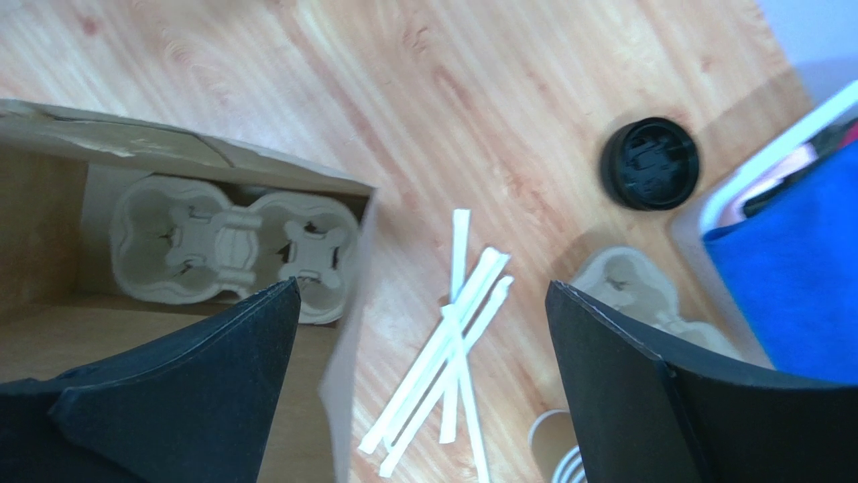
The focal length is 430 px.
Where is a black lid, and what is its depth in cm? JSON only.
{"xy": [651, 162], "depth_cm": 42.9}
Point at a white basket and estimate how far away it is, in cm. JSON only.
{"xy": [695, 220], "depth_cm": 38.3}
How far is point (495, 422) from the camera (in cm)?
45.7
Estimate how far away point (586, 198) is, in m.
0.458
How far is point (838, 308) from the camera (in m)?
0.339
